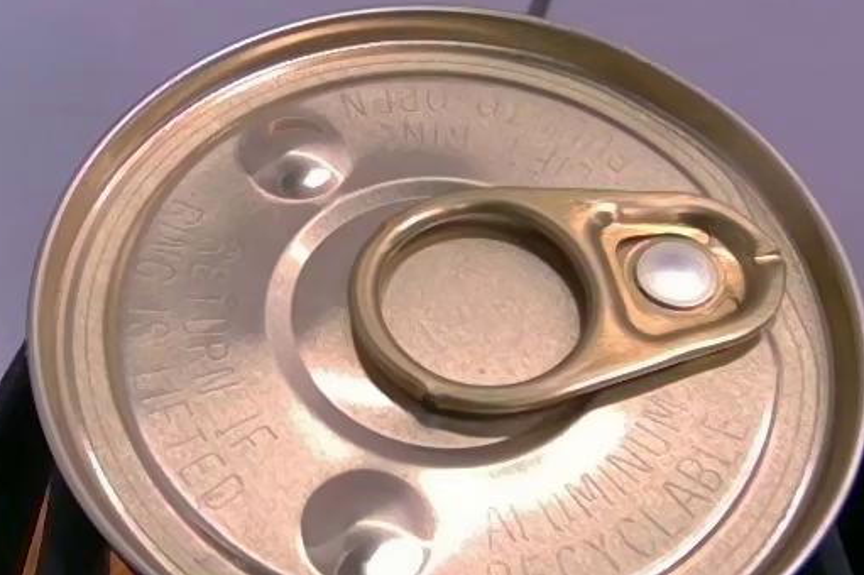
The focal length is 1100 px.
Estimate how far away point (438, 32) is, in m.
0.112
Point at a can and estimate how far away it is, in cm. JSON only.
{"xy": [453, 344], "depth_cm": 9.2}
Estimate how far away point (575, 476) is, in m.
0.088
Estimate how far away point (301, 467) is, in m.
0.088
